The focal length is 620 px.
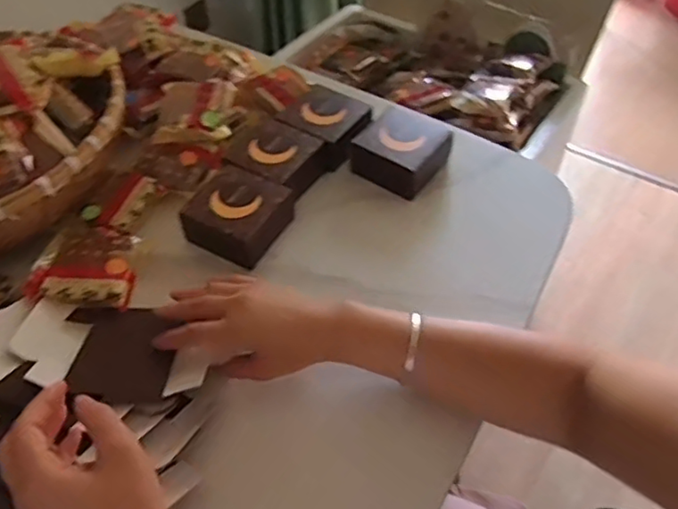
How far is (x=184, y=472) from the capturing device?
1.606 feet

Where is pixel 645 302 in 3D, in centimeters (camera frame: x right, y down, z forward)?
(72.2, 11.3, 146.1)

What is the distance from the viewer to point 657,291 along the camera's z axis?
1.463m

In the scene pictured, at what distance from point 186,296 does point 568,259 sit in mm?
1191

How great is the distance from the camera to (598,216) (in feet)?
5.165

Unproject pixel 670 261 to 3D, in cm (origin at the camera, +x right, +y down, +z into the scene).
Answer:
(79.9, 1.6, 149.6)

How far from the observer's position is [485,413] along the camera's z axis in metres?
0.500

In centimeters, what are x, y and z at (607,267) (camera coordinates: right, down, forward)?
(65.2, 3.2, 150.8)

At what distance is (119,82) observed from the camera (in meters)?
0.674

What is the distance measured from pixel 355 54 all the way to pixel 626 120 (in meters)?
1.216

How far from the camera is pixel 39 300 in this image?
57.2cm

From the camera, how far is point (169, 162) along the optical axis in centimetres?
68.2

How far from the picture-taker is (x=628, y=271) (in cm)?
149.6

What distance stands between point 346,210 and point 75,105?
1.011ft

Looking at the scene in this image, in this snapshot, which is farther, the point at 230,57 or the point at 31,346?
the point at 230,57

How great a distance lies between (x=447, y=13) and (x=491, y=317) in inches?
24.37

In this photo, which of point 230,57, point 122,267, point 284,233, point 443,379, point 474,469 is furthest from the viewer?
point 474,469

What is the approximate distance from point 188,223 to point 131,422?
21.7 centimetres

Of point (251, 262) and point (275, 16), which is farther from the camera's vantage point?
point (275, 16)

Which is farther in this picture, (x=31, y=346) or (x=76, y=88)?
(x=76, y=88)

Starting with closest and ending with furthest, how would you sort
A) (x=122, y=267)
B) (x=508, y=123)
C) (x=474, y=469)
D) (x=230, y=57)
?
(x=122, y=267)
(x=230, y=57)
(x=508, y=123)
(x=474, y=469)

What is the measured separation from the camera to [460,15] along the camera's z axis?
101.2cm

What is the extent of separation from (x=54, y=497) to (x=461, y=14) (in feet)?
2.998
